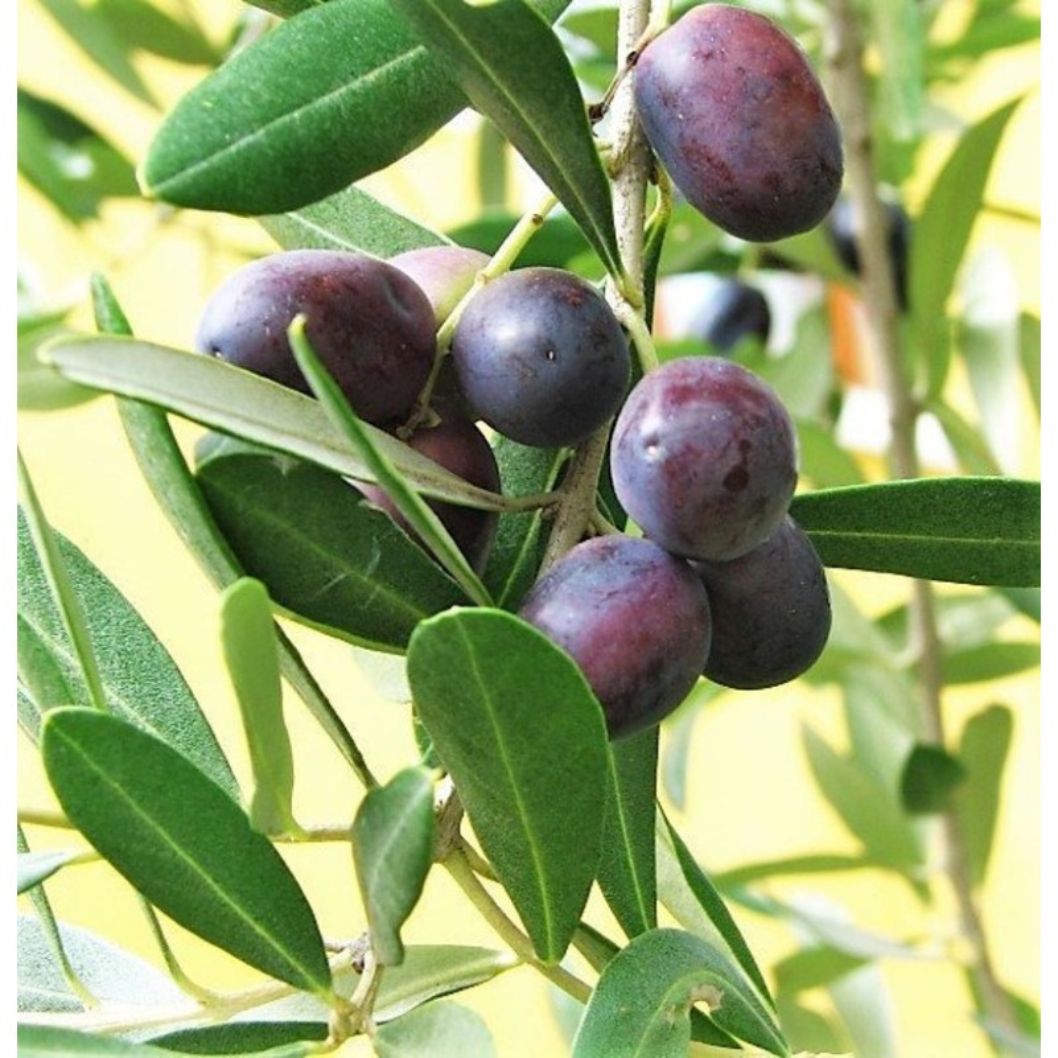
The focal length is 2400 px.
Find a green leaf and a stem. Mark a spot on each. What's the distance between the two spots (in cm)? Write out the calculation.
Green leaf: at (202, 523), depth ≈ 22.2 cm
Stem: at (509, 926), depth ≈ 25.9 cm
Offset in the image plane ≈ 5.2 cm
Depth offset = 25.9 - 22.2 = 3.7 cm
Total distance = √(offset in the image plane² + depth offset²) = √(5.2² + 3.7²) = 6.4 cm
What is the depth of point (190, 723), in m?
0.263
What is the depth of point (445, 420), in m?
0.238
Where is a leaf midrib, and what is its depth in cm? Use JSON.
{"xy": [513, 786], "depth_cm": 22.9}
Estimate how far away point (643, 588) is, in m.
0.222
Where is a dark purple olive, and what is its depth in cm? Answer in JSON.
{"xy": [336, 326], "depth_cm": 22.6}
